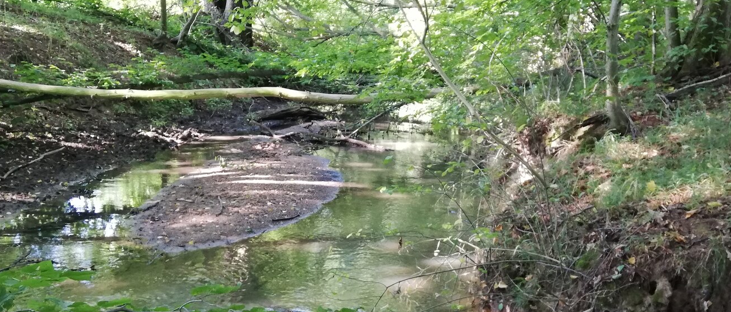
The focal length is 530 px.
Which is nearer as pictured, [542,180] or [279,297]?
[542,180]

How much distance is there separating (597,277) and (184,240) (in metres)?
5.55

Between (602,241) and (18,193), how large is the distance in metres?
8.72

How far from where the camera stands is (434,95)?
8.23 meters

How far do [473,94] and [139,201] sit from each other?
588 centimetres

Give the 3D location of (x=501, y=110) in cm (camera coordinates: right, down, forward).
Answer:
(168, -56, 648)

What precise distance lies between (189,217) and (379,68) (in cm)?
384

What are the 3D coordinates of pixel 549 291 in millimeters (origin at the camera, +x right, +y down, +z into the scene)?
(1487, 1095, 4190)

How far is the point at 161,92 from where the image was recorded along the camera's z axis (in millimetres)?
7516

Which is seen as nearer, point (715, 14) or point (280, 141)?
point (715, 14)

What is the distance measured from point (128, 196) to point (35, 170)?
178 centimetres

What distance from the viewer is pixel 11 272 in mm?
2140

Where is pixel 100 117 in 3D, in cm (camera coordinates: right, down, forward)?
(-634, -92, 1268)

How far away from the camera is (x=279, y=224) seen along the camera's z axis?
8.47m

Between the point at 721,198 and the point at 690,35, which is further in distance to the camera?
the point at 690,35

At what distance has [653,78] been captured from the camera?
6.37m

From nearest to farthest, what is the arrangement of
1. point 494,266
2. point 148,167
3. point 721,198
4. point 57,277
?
1. point 57,277
2. point 721,198
3. point 494,266
4. point 148,167

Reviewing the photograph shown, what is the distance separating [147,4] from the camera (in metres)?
22.4

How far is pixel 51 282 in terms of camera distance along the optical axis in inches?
86.8

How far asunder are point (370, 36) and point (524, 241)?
18.6 feet

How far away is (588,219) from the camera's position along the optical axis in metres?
4.44

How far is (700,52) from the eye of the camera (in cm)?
684

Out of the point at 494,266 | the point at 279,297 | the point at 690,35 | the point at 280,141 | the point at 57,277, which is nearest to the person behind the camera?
the point at 57,277
